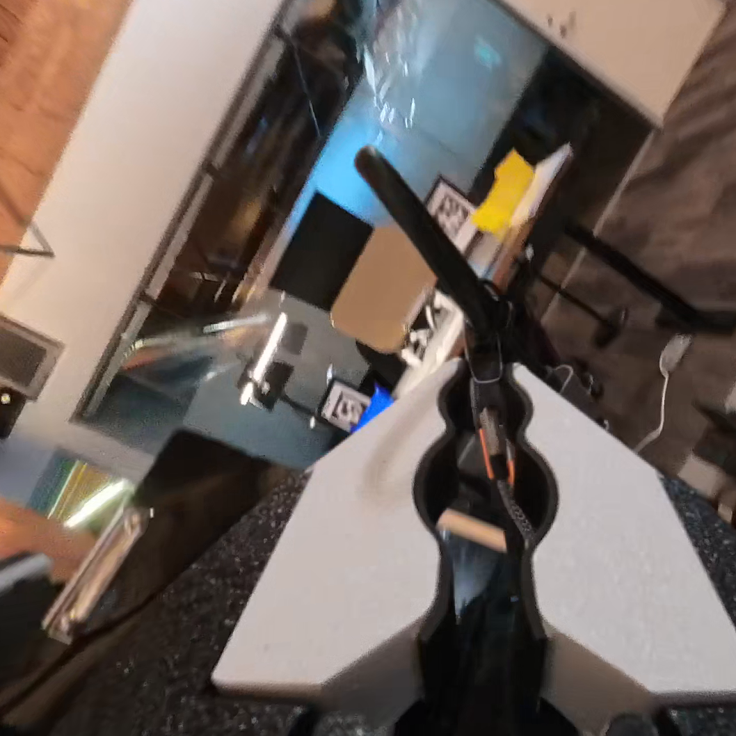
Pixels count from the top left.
What's the distance from my viewpoint to point (365, 318)?
about 1.78 meters
Between point (709, 374) and point (612, 464), what's the distance?
about 2.12 meters
Please tell me the depth of point (612, 464) as seen from the camera.
about 0.09 meters
Out of point (82, 463) and point (709, 374), which is closer in?
point (709, 374)
please estimate depth for point (364, 162)
about 0.11 meters
Of point (213, 287) and point (690, 311), which lies nearer to the camera?
point (690, 311)
